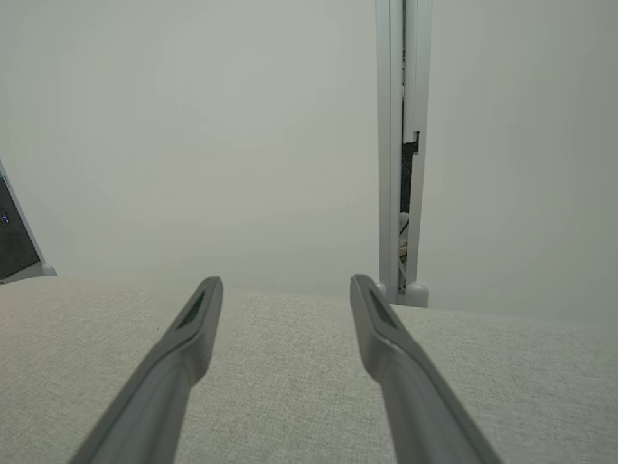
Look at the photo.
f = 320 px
I need to know which is nearer the camera, the spot at (50, 249) or the spot at (405, 69).
(a) the spot at (50, 249)
(b) the spot at (405, 69)
Answer:
b
quick q: the spot at (499, 365) under 9.3 centimetres from the cam?
(a) Yes
(b) No
Answer:
b
The spot at (50, 249) from the spot at (405, 69), distance?
(a) 215.1 centimetres
(b) 98.2 centimetres
(c) 471.2 centimetres
Answer:
b
From the camera, how far is the spot at (300, 202)?
(a) 58.7 centimetres
(b) 88.3 centimetres
Answer:
a
Check: the spot at (336, 186) nearer than 40 centimetres to camera?
(a) No
(b) Yes
Answer:
a
Say whether the spot at (605, 157) is located less than 20 centimetres from the camera that shot this.
(a) Yes
(b) No
Answer:
b
